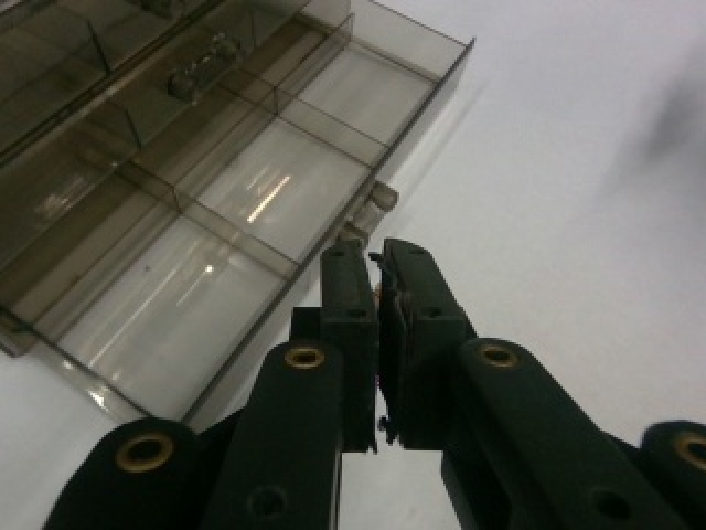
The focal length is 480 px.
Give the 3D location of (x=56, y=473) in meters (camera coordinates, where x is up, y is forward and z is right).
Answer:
(-0.069, 0.153, -0.099)

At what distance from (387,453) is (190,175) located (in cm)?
14.3

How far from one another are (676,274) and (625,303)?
1.23 inches

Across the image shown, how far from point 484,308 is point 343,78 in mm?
143

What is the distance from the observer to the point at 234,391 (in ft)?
0.563

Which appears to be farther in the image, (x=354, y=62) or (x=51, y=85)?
(x=354, y=62)

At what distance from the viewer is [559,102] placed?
26.3 centimetres

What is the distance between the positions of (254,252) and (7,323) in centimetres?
9.2

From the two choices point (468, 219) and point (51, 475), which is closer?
point (51, 475)

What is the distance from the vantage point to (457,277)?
0.205 meters

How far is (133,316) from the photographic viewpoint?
180 millimetres

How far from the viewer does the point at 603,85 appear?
0.273 meters

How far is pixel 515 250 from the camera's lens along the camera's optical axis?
21.4 cm

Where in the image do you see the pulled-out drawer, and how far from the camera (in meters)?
[190,232], 0.200 meters

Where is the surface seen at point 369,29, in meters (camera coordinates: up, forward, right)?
(0.127, 0.259, 0.009)

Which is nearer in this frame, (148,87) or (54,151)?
(54,151)

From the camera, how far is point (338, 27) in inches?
10.33

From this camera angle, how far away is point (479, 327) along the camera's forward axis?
0.194 metres
